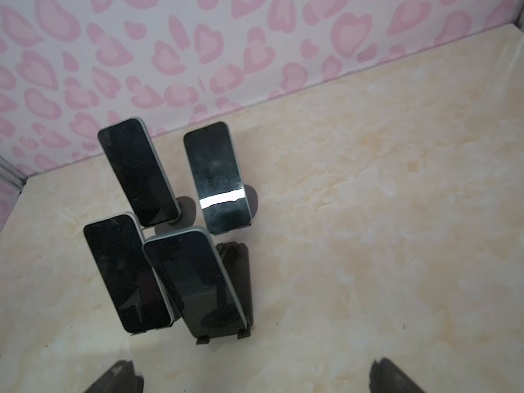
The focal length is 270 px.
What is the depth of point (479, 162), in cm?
36.0
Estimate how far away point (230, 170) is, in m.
0.389
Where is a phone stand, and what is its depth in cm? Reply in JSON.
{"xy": [235, 257], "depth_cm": 39.7}
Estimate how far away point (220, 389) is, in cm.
31.9
